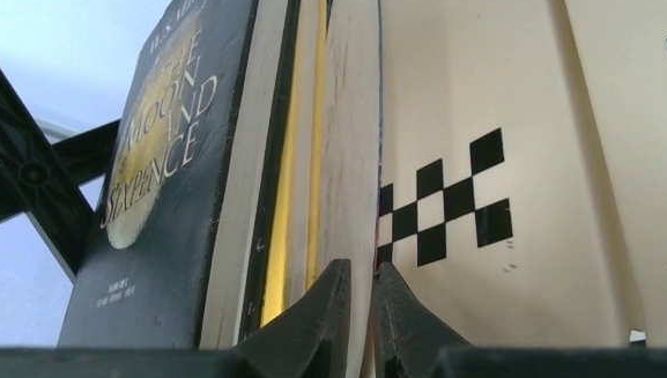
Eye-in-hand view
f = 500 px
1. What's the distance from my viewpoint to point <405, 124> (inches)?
About 7.5 inches
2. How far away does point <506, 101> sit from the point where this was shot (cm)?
About 15.3 centimetres
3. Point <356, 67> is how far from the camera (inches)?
About 8.1 inches
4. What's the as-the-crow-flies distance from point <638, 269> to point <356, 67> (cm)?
About 13.3 centimetres
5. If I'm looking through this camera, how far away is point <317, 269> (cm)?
About 15.7 centimetres
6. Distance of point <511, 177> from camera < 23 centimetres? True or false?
True
